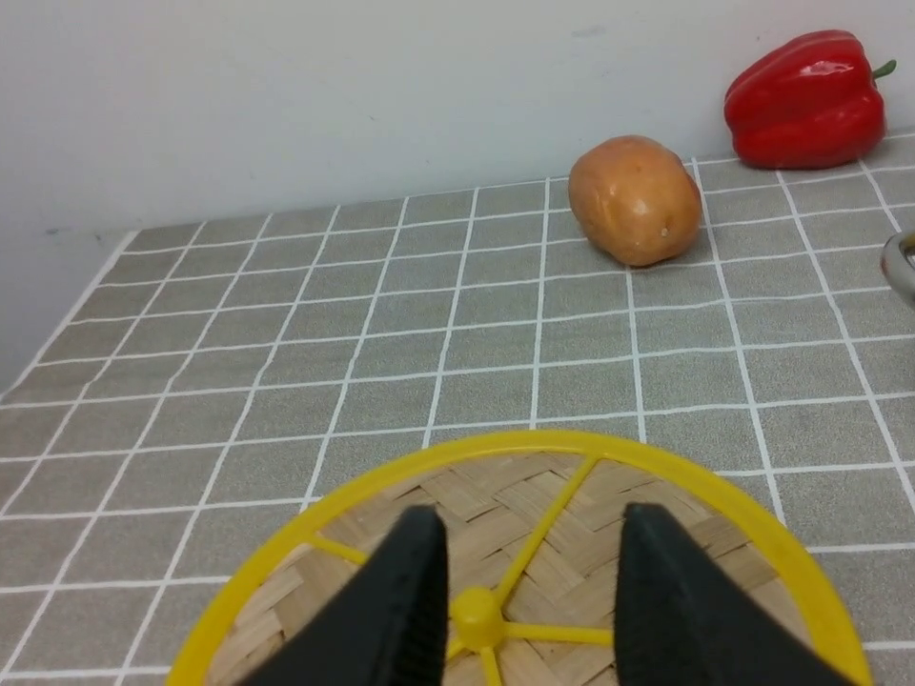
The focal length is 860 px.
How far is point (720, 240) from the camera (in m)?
0.462
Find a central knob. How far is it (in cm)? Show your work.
Location: (477, 617)
Endpoints: (467, 589), (487, 647)
Apparent span = √((487 - 467)² + (647 - 589)²) = 61 px
Real span ≈ 1.7 cm
Distance = focal length × real span / apparent span = 860 × 1.7 / 61 = 24.0 cm
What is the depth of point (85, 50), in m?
0.511
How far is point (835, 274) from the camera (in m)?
0.423
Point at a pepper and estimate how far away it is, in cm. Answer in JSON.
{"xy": [803, 98], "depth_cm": 47.5}
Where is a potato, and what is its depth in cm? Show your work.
Location: (635, 193)
Endpoints: (601, 143), (669, 258)
Apparent span = √((669 - 601)² + (258 - 143)²) = 134 px
Real span ≈ 7.2 cm
Distance = focal length × real span / apparent span = 860 × 7.2 / 134 = 46.2 cm
